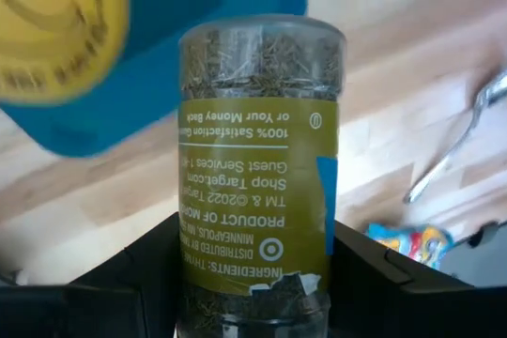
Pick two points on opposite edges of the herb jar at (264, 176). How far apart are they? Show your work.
Physical size ≈ 3.9 cm
Edge pixels: (179, 176), (336, 177)
Apparent size = sqrt((336 - 179)^2 + (177 - 176)^2) = 157 px
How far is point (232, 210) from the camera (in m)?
0.069
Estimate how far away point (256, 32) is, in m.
0.065
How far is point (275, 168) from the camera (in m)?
0.067
